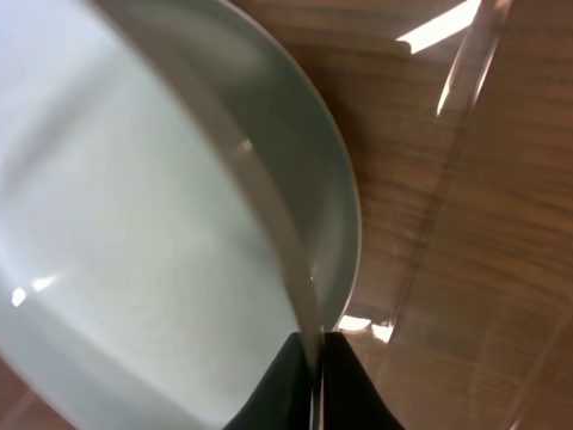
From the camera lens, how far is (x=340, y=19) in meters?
0.147

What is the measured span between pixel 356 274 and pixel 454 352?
2.49 inches

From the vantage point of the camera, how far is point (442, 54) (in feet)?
0.468

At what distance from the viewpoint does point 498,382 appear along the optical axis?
0.184m

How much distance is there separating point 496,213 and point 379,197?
49 mm

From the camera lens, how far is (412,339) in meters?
0.187

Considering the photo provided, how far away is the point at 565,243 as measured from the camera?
0.508 ft

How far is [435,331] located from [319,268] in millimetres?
65

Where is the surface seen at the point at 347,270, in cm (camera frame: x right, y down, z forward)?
(2.9, 2.6, 18.1)

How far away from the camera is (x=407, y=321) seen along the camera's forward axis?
184 mm

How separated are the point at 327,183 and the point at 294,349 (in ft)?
0.320

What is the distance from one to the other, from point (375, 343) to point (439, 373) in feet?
0.117

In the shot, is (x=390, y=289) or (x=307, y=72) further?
(x=390, y=289)

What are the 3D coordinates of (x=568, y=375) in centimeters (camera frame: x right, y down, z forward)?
(13.4, 7.6, 17.4)

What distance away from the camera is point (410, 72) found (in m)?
0.147

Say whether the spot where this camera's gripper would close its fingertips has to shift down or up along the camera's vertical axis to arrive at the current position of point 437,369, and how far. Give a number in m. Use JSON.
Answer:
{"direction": "down", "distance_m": 0.043}

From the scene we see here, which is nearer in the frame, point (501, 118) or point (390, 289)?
point (501, 118)

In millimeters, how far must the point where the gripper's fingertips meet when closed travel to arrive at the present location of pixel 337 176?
90

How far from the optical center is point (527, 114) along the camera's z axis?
14.2cm

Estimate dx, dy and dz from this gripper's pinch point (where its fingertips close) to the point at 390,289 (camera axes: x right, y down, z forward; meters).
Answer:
(0.044, 0.001, 0.085)

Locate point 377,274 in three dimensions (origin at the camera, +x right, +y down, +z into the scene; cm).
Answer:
(4.3, 2.8, 17.9)

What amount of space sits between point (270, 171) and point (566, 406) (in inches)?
7.21

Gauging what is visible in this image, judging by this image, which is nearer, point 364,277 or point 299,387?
point 299,387

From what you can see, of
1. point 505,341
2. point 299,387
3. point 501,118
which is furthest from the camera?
point 505,341

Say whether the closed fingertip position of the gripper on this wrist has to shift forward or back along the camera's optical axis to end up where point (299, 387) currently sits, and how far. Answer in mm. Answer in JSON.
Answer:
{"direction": "back", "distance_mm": 25}

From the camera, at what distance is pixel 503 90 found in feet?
0.465

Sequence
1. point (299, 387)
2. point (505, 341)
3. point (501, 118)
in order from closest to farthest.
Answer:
point (299, 387), point (501, 118), point (505, 341)
